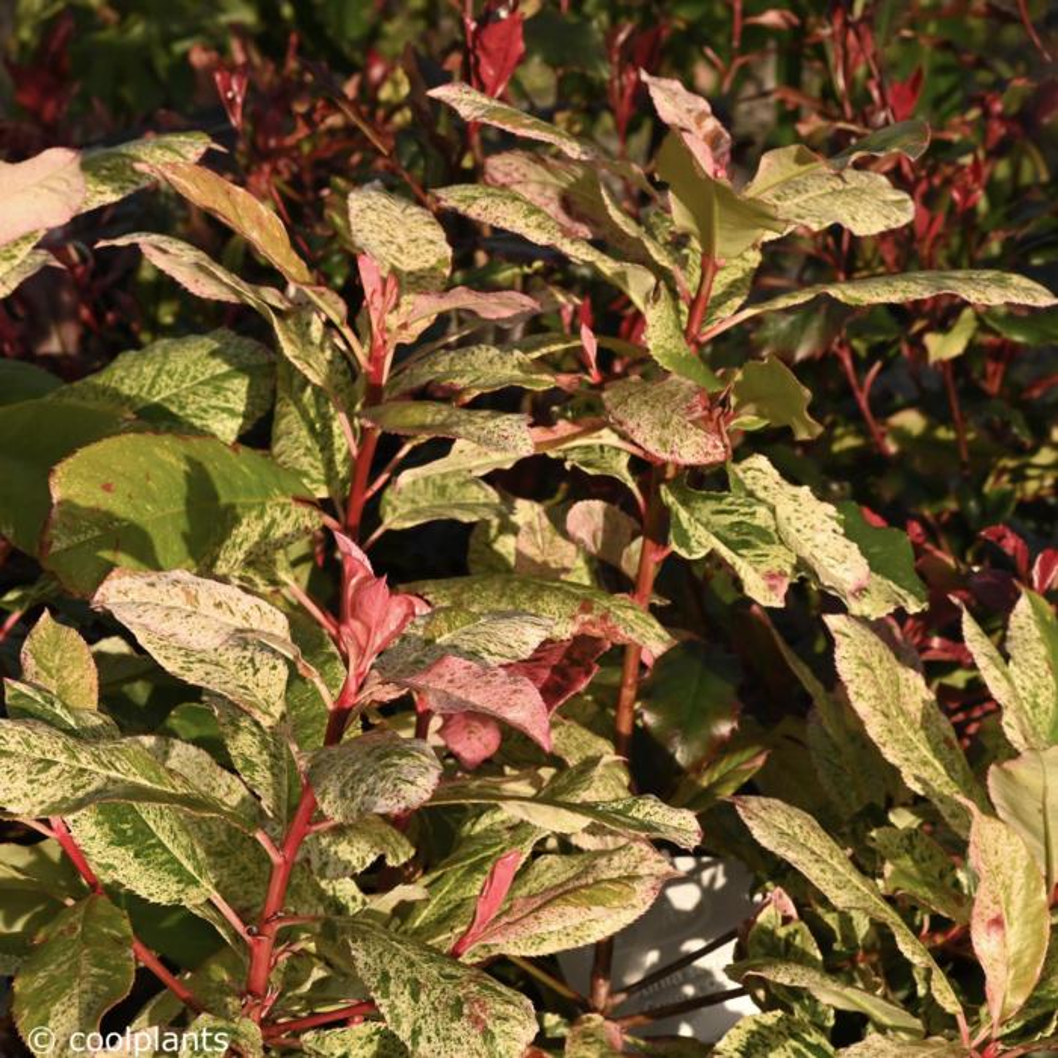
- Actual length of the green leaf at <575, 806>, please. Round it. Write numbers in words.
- ten centimetres
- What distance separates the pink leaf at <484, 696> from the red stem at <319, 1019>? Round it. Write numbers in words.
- sixteen centimetres
